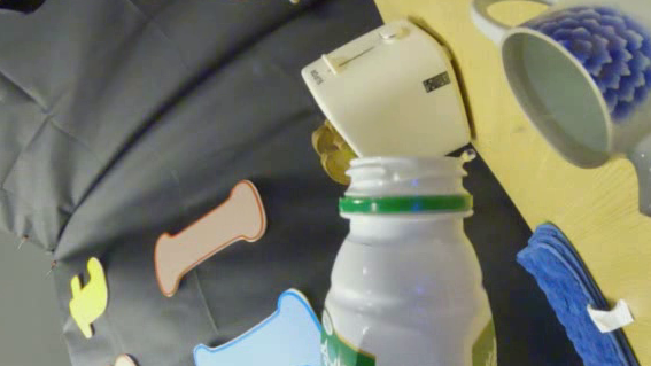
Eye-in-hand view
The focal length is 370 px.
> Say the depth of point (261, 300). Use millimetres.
Around 591 mm.
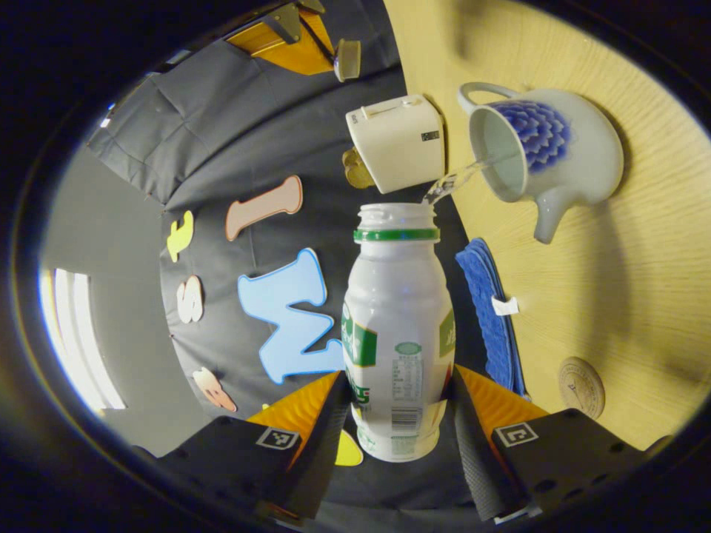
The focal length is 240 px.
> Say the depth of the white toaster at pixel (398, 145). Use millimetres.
Around 360 mm.
